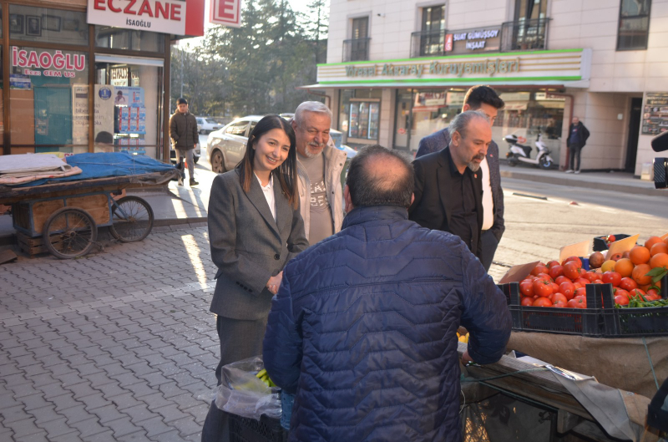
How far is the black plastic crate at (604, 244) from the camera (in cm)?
468.8
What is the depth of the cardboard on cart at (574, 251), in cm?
438.3
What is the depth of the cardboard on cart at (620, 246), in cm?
409.8
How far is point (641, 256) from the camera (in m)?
3.654
